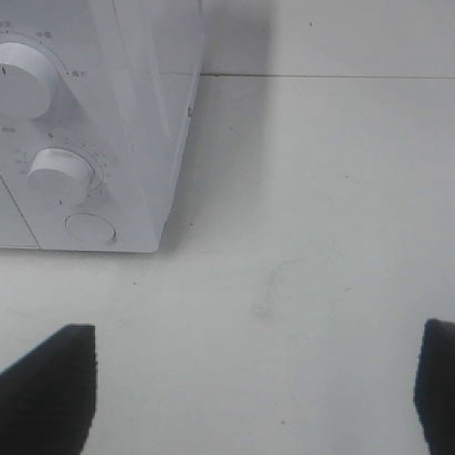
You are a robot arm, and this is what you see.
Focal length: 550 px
Input: What is the Euclidean distance from the gripper fingertips to the microwave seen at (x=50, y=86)? Answer in cm.
Output: 22.7
